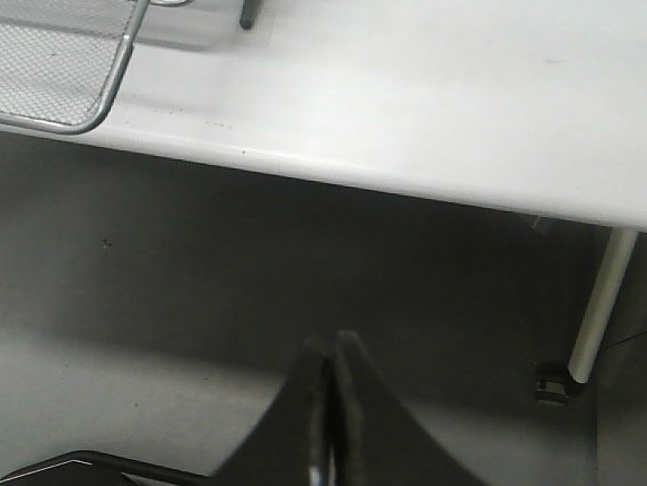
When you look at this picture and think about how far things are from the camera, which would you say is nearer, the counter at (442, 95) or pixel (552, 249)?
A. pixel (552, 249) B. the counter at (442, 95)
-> B.
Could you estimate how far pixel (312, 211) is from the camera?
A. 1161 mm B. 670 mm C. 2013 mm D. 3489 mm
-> A.
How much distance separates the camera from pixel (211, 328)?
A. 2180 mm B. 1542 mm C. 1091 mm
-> C.
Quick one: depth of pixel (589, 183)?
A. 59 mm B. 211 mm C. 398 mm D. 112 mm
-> C.
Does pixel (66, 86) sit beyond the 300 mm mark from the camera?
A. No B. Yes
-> B.
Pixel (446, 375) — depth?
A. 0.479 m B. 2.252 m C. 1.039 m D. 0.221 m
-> C.
